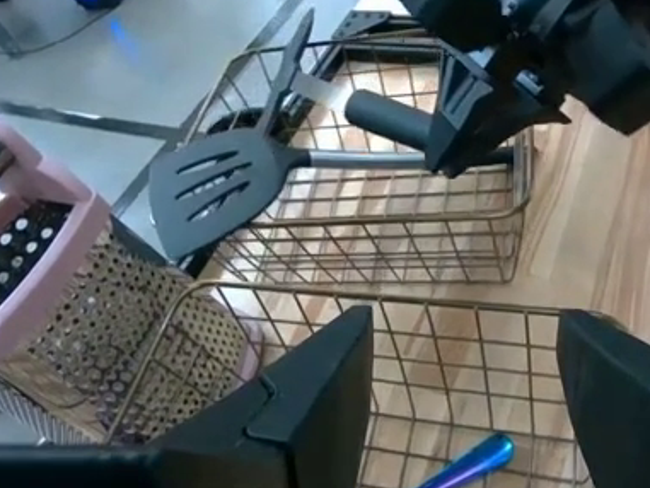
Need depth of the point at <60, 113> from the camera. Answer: about 269.0cm
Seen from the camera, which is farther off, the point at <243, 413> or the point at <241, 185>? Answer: the point at <241, 185>
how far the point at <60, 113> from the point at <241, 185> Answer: about 257.7cm
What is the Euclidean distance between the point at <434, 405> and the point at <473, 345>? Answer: about 5.7cm
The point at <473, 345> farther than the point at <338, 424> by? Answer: about 34.3cm
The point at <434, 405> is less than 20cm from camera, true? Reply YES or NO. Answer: NO
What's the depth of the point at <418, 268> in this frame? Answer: about 49.0cm
